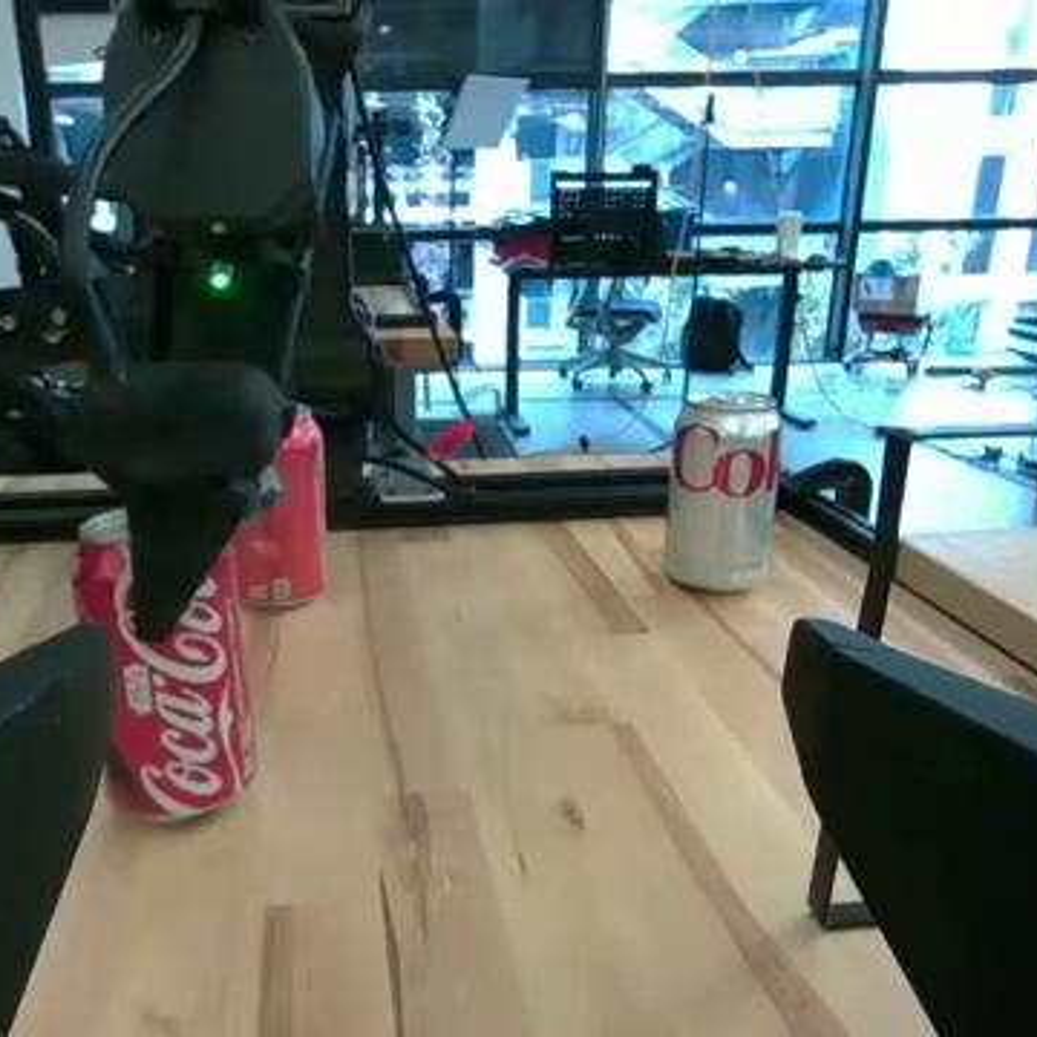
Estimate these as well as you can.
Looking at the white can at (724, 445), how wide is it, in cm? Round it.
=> Around 6 centimeters.
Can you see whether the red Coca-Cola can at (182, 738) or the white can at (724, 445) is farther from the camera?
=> The white can.
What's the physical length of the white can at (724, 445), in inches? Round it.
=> Around 5 inches.
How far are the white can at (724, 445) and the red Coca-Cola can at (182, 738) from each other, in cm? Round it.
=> Around 39 centimeters.
